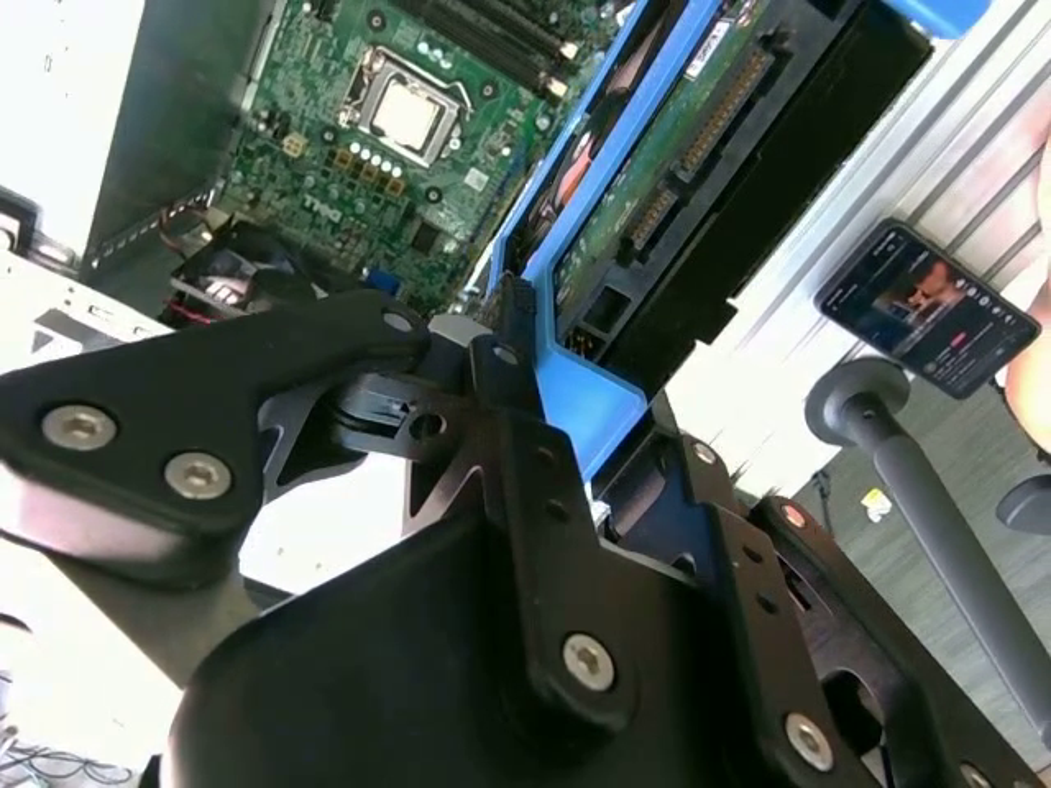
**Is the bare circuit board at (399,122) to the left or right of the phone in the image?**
left

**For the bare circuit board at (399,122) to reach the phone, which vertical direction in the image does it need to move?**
down

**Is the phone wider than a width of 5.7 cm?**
Yes.

